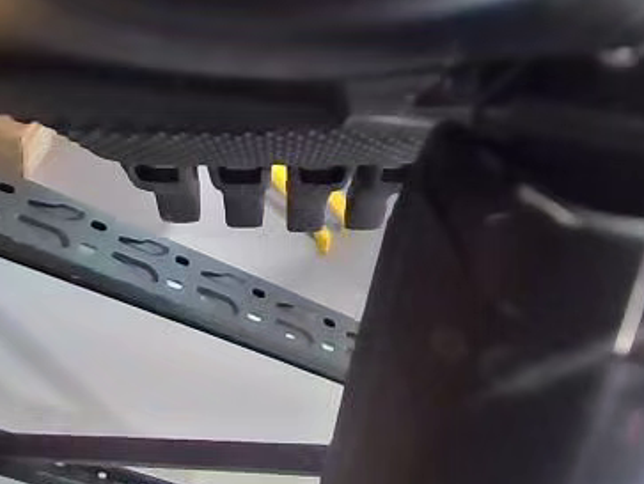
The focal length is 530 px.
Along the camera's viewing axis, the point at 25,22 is 4.5 centimeters out.
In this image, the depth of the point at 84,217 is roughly 34.6 centimeters.
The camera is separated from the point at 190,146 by 8.1 centimeters.
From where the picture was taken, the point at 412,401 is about 5.6 centimeters away.
